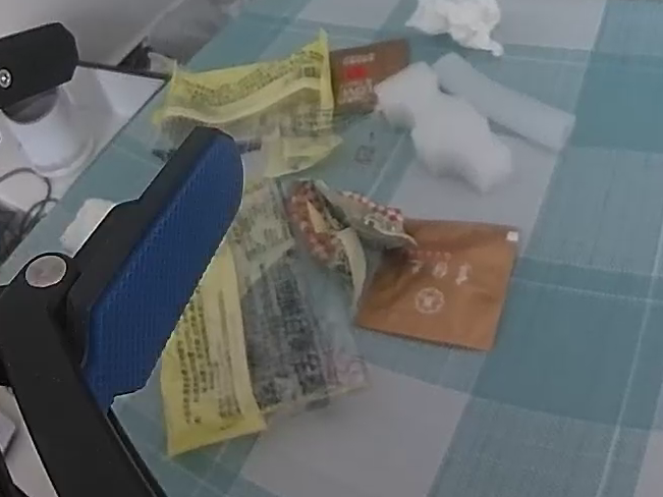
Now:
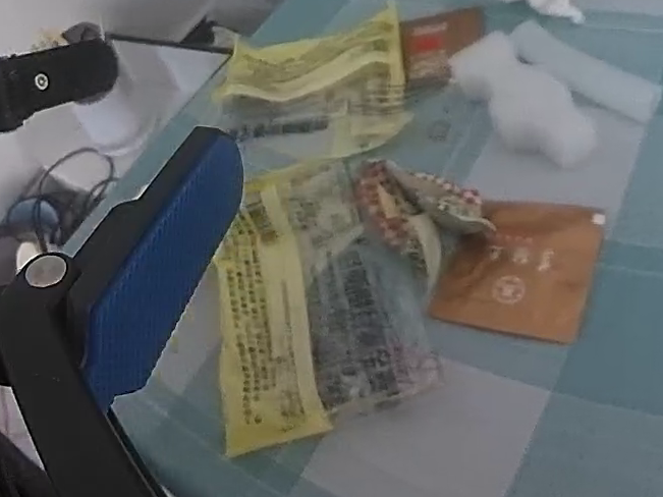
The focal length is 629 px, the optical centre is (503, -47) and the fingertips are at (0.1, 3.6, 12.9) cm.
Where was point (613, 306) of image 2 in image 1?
[527, 317]
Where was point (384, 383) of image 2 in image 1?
[314, 385]
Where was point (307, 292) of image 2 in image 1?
[241, 302]
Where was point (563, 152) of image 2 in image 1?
[481, 176]
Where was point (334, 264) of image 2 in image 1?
[267, 275]
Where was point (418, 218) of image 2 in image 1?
[344, 233]
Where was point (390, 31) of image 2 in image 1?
[321, 59]
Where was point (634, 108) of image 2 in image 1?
[548, 137]
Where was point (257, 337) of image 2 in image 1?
[196, 343]
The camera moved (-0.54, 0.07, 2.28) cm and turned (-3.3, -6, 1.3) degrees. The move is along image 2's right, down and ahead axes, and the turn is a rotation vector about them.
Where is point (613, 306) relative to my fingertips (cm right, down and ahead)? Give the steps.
Match in image 1: (527, 317)
Lens distortion: too large to triangulate
Depth by eye ≈ 21.4 cm
Right of the camera ≈ 4.3 cm
Down from the camera ≈ 13.7 cm
From the fingertips = (right, down, depth) - fingertips = (4.3, 13.7, 21.4) - (0.1, 3.6, 12.9) = (4.2, 10.1, 8.5) cm
Would the fingertips close on that exact spot? no
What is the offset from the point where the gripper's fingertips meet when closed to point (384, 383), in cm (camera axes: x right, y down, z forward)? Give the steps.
Match in image 1: (314, 385)
Lens distortion: too large to triangulate
Depth by eye ≈ 19.4 cm
Right of the camera ≈ -4.5 cm
Down from the camera ≈ 16.3 cm
From the fingertips = (right, down, depth) - fingertips = (-4.5, 16.3, 19.4) - (0.1, 3.6, 12.9) = (-4.6, 12.7, 6.5) cm
Would the fingertips close on that exact spot? no
